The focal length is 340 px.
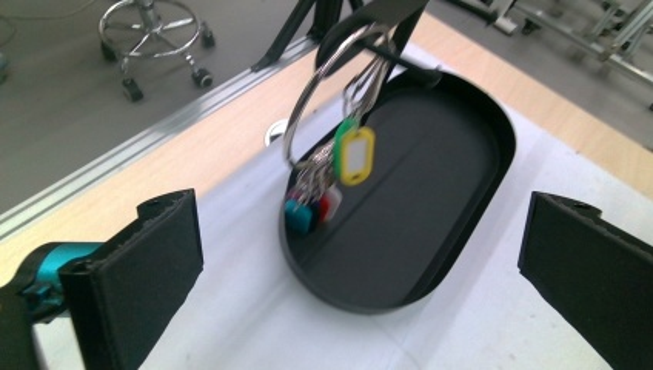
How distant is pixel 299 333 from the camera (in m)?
0.25

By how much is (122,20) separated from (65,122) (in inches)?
18.23

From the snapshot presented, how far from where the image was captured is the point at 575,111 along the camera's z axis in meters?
0.47

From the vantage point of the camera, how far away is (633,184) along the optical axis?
41.7 centimetres

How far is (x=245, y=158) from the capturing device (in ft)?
1.11

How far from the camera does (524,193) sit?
0.35 metres

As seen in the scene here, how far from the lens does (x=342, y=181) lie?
0.748 feet

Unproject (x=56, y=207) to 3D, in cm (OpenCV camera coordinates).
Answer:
(-73.2, 6.0, 89.7)

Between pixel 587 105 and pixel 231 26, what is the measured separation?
1.62m

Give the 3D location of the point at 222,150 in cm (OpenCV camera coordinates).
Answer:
(-10.6, -3.5, 33.9)

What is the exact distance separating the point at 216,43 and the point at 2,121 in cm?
72.8

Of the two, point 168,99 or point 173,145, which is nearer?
point 173,145

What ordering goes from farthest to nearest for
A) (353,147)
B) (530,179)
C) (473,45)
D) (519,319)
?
(473,45), (530,179), (519,319), (353,147)

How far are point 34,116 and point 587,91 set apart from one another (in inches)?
87.32

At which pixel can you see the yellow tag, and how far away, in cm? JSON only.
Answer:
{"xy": [354, 156], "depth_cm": 21.9}

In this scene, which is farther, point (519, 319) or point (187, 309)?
point (519, 319)

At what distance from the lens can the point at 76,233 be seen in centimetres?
27.1

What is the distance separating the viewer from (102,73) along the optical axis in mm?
1151
